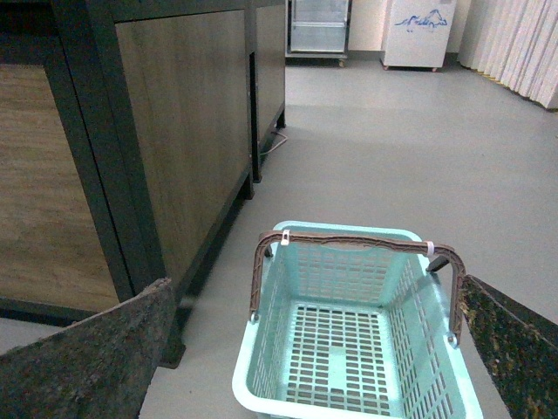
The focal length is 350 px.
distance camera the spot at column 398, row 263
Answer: Approximately 67.4 cm.
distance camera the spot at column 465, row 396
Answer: Approximately 39.7 cm.
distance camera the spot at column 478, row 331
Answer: Approximately 8.8 cm.
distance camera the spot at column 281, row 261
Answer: Approximately 67.3 cm.
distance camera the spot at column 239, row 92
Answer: Approximately 93.4 cm.
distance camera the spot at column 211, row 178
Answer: Approximately 76.4 cm.
